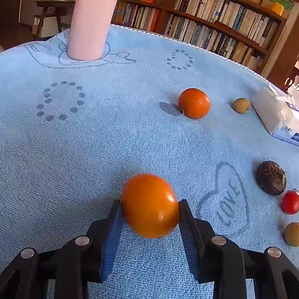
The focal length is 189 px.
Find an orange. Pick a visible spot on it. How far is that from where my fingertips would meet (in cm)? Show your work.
Where the fingertips would meet: pixel (150, 205), depth ~ 13.1 cm
Orange: pixel (150, 205), depth ~ 10.4 cm
Forward = object depth - fingertip depth = 10.4 - 13.1 = -2.7 cm
Right of the fingertips ~ 0.0 cm
Down from the fingertips ~ -0.7 cm
Distance = sqrt(forward**2 + right**2 + down**2) = sqrt((-2.7)**2 + 0.0**2 + (-0.7)**2) = 2.8 cm
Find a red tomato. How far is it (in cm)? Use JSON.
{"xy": [290, 202], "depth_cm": 15.9}
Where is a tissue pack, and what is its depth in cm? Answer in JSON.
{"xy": [287, 120], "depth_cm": 23.6}
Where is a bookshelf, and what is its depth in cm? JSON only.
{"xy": [198, 16], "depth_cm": 101.7}
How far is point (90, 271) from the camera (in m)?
0.061
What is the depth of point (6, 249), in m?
0.079
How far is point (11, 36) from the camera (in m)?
2.125
